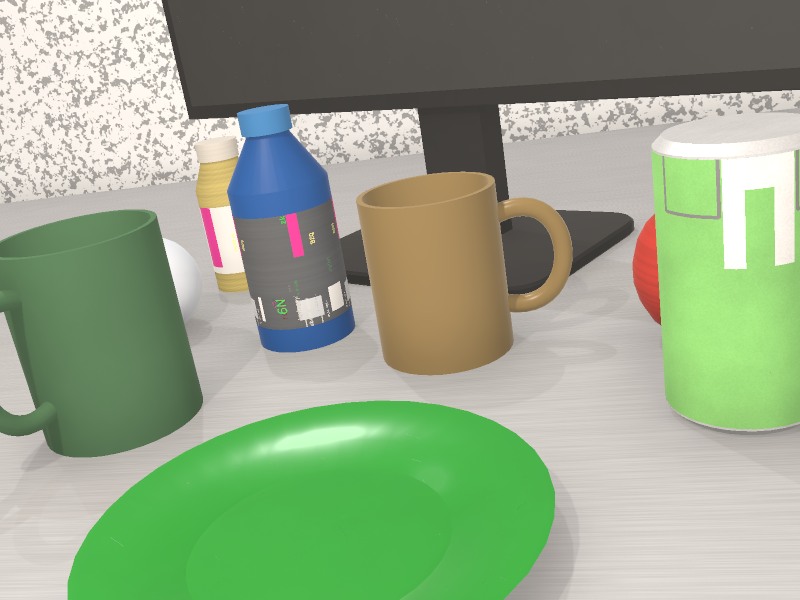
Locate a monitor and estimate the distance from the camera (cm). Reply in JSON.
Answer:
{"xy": [477, 73], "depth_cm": 59.2}

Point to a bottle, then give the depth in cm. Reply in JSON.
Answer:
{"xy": [288, 237], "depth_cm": 49.8}

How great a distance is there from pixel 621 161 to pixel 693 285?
54.5 centimetres

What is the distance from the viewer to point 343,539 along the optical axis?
32.8 cm

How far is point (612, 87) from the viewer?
0.535 m

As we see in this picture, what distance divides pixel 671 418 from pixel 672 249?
0.261 feet

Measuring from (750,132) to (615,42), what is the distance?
0.212 meters

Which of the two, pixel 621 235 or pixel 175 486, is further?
pixel 621 235

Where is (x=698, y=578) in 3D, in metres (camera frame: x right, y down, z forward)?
(0.097, 0.091, 0.284)

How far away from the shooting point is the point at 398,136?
107.2 centimetres

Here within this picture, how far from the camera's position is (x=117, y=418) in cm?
42.8

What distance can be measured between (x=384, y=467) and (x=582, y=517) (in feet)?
0.291

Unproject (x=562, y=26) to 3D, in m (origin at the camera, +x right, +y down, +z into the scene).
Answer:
(0.101, -0.170, 0.541)

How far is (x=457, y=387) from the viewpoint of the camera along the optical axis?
0.444 metres

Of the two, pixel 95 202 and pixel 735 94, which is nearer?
pixel 735 94

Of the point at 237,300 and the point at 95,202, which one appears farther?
the point at 95,202

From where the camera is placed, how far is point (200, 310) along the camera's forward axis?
62.6 centimetres

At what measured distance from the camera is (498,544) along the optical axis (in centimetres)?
29.7

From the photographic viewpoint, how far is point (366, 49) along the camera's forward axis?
2.118 feet
